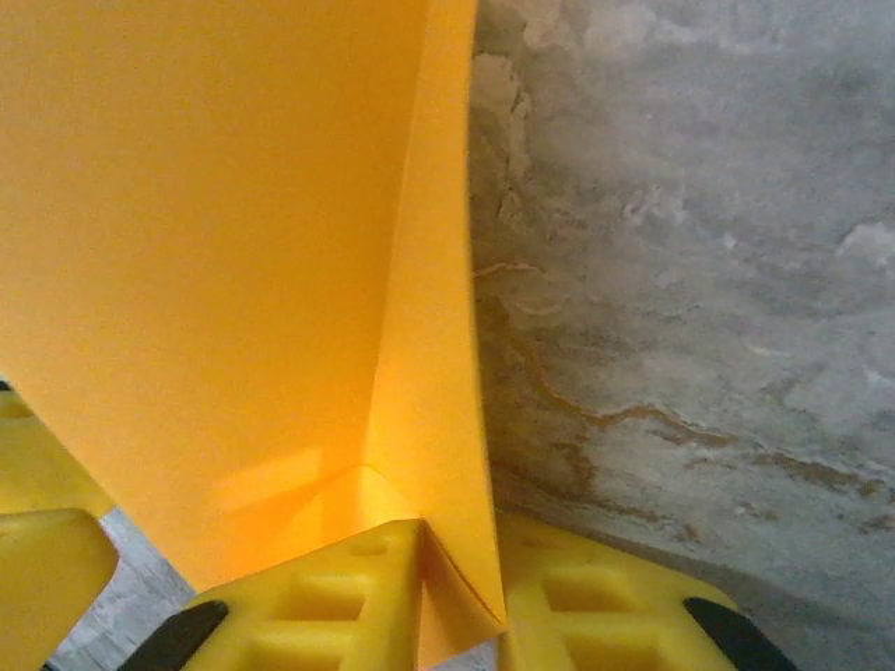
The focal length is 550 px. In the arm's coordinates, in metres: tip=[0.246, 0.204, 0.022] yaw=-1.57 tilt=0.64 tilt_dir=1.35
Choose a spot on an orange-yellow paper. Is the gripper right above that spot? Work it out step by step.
Orange-yellow paper: pixel (238, 322)
Where the gripper would land: (455, 542)
Offset right in the image ≈ -0.029 m
Offset up in the image ≈ 0.039 m
Image right, in the arm's axes = (cos(yaw), sin(yaw)) = (cos(-1.57), sin(-1.57)) = (0.001, -1.000)
Image up, in the arm's axes = (-sin(yaw), cos(yaw)) = (1.000, 0.001)
Move = offset right * image right + offset up * image up = -0.029 * (0.001, -1.000) + 0.039 * (1.000, 0.001) = (0.039, 0.029) m
New position = tip + move = (0.246, 0.204) + (0.039, 0.029) = (0.285, 0.233) m
Distance to move = sqrt(0.039^2 + 0.029^2) = 0.049 m
Lined up (within 0.02 m)? 0.049 >= 0.02, so no
